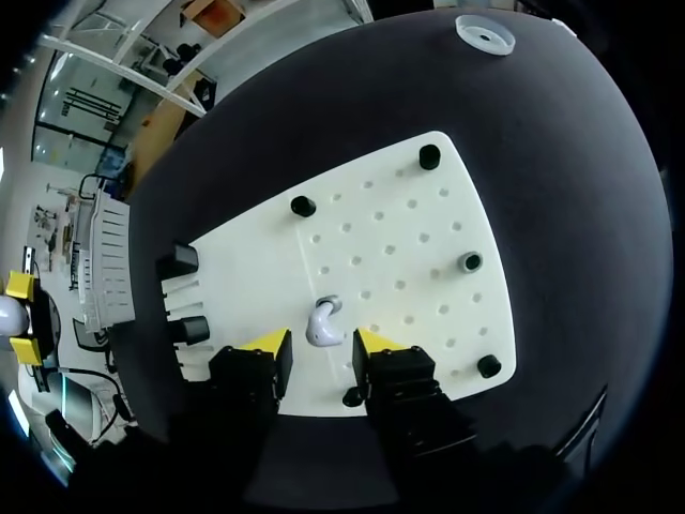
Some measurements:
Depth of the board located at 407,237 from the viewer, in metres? 0.121
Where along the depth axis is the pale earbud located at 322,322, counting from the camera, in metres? 0.106
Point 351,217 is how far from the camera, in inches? 5.2
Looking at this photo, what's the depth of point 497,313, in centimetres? 9.8
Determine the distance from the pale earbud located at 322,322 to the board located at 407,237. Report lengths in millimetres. 65
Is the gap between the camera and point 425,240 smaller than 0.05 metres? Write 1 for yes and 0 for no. 0
